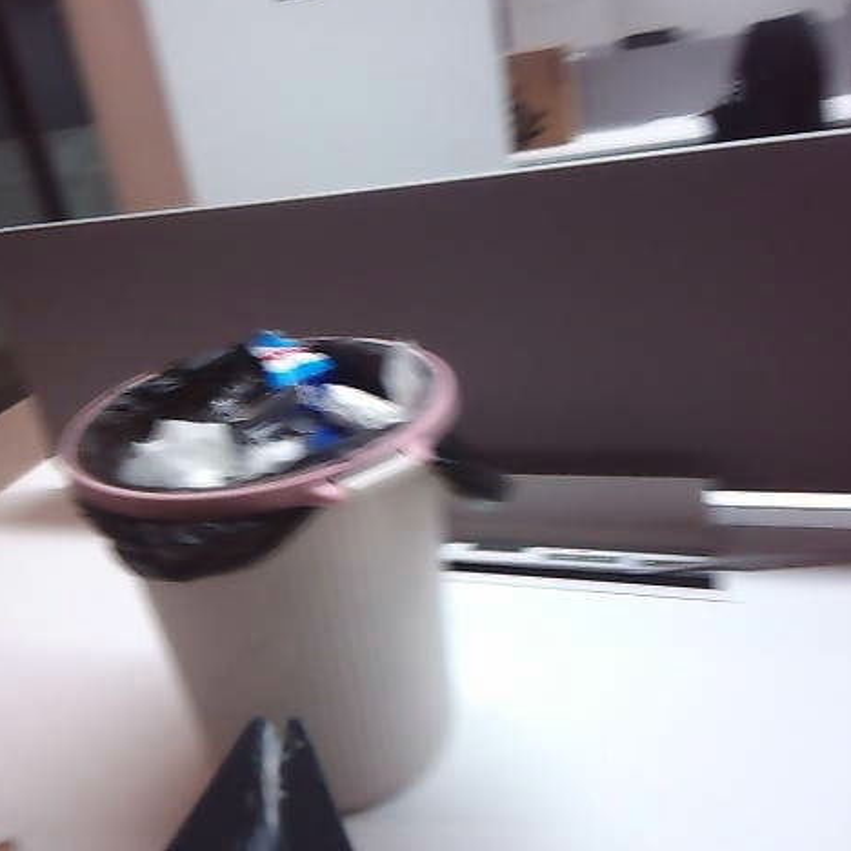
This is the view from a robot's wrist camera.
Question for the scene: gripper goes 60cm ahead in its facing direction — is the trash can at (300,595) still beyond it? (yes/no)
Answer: No.
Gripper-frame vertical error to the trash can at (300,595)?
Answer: 24.8cm down.
